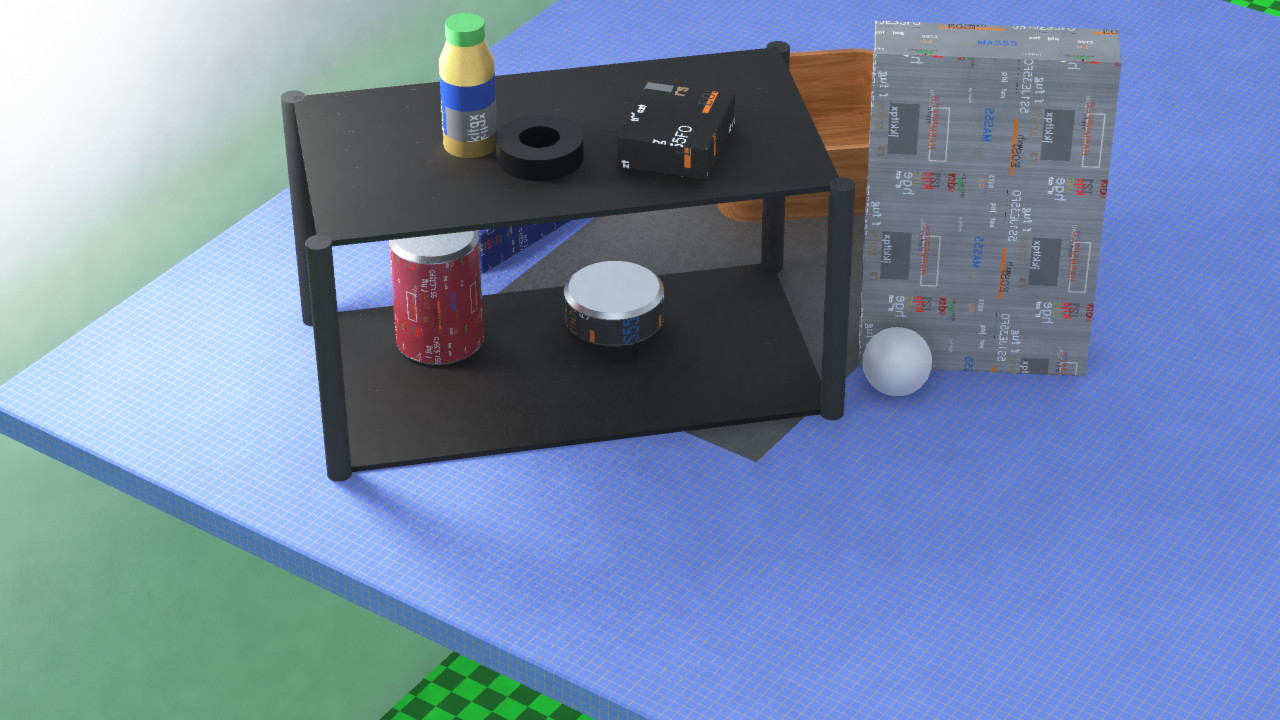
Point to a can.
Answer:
(614, 303)

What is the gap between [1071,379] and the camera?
2.249m

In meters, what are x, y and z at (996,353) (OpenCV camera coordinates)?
(0.296, -0.005, 2.245)

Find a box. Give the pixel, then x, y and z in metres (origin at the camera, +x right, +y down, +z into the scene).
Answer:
[988, 191], at (0.277, -0.134, 2.152)

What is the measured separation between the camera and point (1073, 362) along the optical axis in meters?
2.244

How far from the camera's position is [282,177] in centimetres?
263.0

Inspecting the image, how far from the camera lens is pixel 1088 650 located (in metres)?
1.983

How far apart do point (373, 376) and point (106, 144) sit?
35.5cm

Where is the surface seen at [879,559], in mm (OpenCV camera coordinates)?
(183, 152, 2067)

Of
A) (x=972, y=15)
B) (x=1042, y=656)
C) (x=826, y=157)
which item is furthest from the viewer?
(x=972, y=15)

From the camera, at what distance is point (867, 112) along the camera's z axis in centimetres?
258.0

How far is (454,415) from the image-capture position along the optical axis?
7.236 feet

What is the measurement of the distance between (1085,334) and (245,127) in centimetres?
83.2

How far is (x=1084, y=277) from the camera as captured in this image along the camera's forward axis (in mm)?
2193

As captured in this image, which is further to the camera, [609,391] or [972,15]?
[972,15]

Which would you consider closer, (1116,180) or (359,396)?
(359,396)

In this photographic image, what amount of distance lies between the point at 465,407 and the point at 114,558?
0.560 meters

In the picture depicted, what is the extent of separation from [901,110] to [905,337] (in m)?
0.198

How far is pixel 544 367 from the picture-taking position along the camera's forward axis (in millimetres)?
2257
